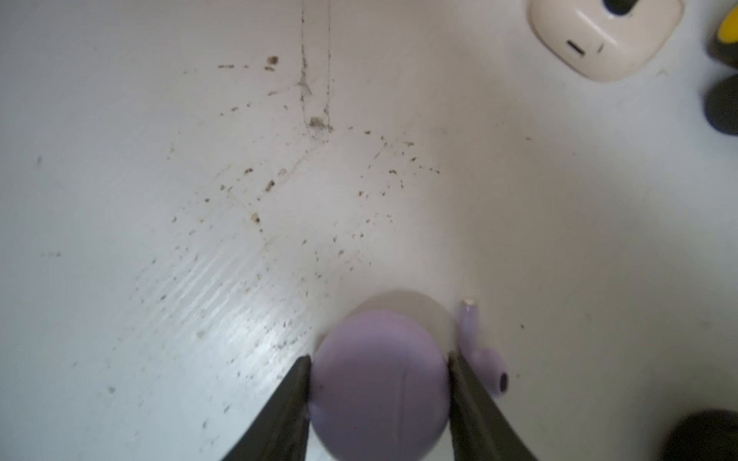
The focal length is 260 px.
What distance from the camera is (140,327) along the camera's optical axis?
0.320ft

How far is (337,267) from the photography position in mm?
104

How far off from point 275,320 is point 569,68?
0.532 ft

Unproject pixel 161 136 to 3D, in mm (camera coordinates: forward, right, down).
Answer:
(103, -86, -32)

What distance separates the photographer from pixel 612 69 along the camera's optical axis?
10.5 centimetres

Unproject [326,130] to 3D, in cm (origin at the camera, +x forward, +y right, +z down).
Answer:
(10.8, -2.1, -3.6)

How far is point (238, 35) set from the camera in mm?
108

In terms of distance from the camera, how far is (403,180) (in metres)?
0.11

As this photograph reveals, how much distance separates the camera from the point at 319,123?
4.22 inches

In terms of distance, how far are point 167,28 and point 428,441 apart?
176 mm

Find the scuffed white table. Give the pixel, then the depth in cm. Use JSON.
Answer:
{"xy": [200, 160], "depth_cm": 10.3}

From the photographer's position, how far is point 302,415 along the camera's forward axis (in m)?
0.08

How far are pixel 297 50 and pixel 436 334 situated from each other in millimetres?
125

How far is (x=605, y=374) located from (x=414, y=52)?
0.493 feet

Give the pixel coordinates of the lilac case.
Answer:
(379, 391)

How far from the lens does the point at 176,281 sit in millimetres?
99

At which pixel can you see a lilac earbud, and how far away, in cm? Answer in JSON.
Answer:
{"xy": [485, 367], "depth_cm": 9.9}
